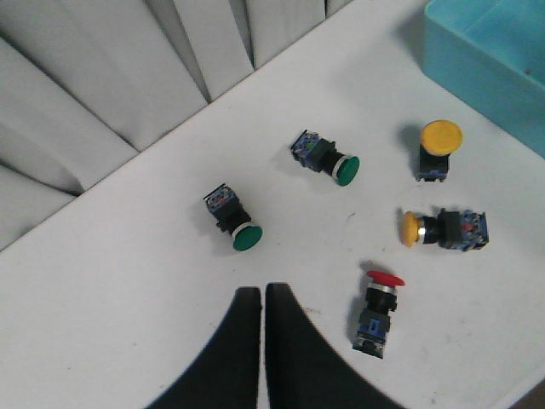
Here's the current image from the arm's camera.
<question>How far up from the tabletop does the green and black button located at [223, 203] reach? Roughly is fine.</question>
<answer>It stands 0.04 m high.</answer>
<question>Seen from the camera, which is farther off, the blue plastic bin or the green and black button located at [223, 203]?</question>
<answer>It's the green and black button.</answer>
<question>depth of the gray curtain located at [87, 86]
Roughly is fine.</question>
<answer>0.44 m from the camera.</answer>
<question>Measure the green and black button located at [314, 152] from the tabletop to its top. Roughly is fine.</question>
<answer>It's 0.03 m tall.</answer>
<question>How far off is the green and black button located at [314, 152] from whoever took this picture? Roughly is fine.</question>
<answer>About 0.50 m.</answer>
